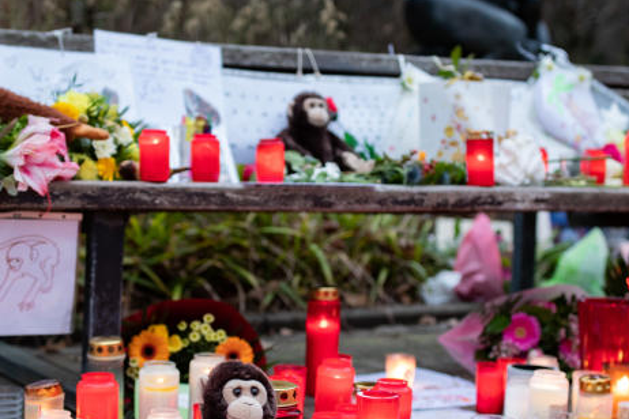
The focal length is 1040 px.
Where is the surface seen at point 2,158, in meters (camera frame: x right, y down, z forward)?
(-0.87, -0.14, 2.91)

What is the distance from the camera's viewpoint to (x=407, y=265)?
5713 mm

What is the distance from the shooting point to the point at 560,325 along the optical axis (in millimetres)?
3842

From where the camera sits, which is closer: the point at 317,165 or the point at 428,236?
the point at 317,165

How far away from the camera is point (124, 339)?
3445mm

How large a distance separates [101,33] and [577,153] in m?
2.19

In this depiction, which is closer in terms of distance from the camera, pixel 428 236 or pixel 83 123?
pixel 83 123

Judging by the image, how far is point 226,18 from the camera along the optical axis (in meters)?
6.82

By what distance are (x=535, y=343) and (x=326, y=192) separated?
1.01 m

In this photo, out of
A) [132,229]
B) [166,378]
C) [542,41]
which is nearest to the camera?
[166,378]

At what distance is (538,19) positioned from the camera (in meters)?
7.29

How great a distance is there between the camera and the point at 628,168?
4301 millimetres

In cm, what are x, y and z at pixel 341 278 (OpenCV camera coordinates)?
(14, 37, 550)

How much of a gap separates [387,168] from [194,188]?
959 mm

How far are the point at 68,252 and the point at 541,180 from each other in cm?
198

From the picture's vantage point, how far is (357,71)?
4.57 m

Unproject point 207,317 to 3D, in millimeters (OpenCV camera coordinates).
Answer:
(-351, 356, 3404)

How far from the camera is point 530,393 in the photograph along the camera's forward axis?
3.07 meters

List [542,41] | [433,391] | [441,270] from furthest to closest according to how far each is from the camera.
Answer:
1. [542,41]
2. [441,270]
3. [433,391]

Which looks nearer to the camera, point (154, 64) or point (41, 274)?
point (41, 274)

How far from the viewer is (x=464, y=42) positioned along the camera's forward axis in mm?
6683

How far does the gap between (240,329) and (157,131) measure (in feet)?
2.34

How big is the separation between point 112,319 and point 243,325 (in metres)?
0.44
